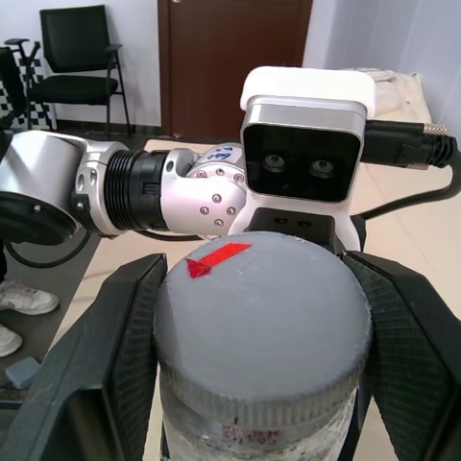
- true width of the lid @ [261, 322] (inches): 1.8
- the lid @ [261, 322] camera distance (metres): 0.076
